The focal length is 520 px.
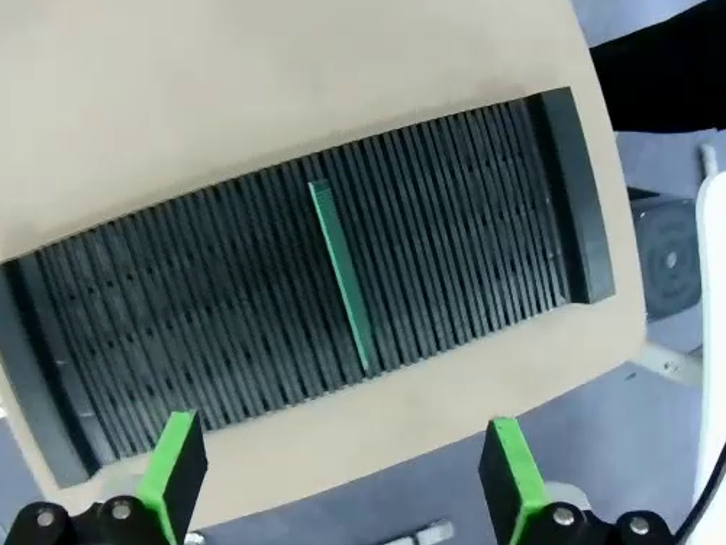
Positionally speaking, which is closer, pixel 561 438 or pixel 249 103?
pixel 249 103

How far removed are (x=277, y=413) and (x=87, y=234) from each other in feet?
0.669

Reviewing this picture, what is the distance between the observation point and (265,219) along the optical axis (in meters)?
0.367

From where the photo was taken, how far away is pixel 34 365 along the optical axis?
1.035 feet

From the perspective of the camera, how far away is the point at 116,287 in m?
0.347

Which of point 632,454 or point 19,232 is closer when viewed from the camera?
point 19,232

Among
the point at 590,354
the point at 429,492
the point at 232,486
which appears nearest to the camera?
the point at 232,486

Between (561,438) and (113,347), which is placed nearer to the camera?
(113,347)

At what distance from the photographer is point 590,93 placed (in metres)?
0.436

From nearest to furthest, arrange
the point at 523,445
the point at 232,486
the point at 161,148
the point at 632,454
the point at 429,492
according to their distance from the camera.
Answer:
the point at 523,445, the point at 161,148, the point at 232,486, the point at 429,492, the point at 632,454

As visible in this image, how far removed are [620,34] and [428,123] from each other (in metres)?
1.512

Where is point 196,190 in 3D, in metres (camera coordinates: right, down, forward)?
(-0.125, -0.062, 0.373)

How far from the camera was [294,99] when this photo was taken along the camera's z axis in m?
0.381

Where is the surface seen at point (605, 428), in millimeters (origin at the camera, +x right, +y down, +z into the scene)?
(844, 532, 1613)

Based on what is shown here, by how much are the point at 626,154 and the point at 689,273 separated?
560 millimetres

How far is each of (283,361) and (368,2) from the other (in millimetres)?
294

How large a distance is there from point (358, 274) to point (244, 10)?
22.6 centimetres

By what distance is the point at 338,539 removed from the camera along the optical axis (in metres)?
1.442

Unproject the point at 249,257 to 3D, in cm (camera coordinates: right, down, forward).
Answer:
(-8.1, -1.1, 36.8)

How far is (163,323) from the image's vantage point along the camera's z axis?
35.7 cm

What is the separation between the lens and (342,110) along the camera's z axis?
39.1 centimetres

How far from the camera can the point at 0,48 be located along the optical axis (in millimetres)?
320

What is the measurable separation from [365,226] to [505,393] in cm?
20.2
